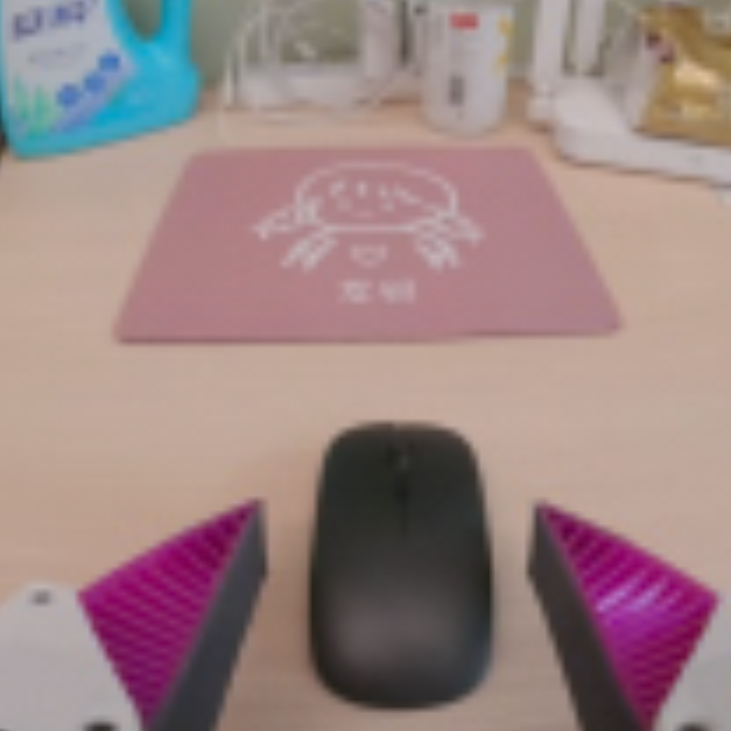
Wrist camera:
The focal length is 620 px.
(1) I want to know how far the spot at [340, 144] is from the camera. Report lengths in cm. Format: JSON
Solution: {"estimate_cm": 44.6}
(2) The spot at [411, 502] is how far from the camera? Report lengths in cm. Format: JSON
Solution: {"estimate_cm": 19.2}
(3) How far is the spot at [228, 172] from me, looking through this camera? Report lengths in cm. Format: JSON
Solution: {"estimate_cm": 41.6}
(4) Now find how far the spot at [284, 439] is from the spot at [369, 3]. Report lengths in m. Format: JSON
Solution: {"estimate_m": 0.382}
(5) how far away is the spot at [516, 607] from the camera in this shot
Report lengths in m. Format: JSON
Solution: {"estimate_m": 0.195}
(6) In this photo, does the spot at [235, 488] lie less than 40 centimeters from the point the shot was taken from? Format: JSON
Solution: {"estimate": true}
